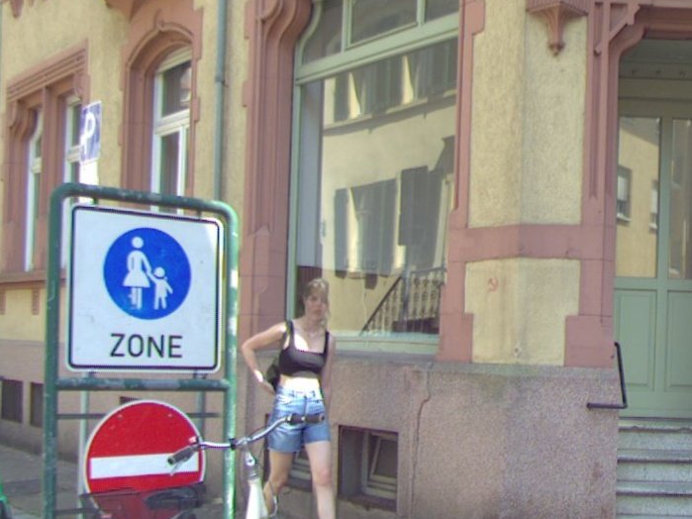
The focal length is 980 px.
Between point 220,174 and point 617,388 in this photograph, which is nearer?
point 617,388

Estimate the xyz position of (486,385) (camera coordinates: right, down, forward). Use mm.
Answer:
(854, 727, 5811)

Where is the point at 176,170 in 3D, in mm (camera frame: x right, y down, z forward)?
(-1668, -854, 10404)

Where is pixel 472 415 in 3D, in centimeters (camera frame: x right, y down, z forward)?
(78, 92, 591)

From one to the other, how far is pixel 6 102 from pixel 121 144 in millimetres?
3769

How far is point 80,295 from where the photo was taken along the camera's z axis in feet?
15.4

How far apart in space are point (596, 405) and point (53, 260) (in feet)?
9.91

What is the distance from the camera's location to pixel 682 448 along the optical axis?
20.2ft

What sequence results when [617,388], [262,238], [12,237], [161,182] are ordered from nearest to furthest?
1. [617,388]
2. [262,238]
3. [161,182]
4. [12,237]

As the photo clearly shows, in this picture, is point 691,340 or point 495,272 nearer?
point 495,272

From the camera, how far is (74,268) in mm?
4683

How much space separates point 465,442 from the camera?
5.93 metres

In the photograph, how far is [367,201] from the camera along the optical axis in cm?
926

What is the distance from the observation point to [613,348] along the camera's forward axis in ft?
22.1

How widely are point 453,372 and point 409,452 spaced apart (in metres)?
0.70

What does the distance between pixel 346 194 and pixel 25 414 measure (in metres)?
5.52

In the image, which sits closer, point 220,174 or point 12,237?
point 220,174

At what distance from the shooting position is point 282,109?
8.48 metres

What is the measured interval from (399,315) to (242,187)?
1943 mm

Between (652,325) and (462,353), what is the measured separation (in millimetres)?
1522

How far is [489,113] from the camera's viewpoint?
6.16m

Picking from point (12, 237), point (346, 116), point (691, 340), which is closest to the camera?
point (691, 340)

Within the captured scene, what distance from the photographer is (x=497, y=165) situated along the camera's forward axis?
6.04m
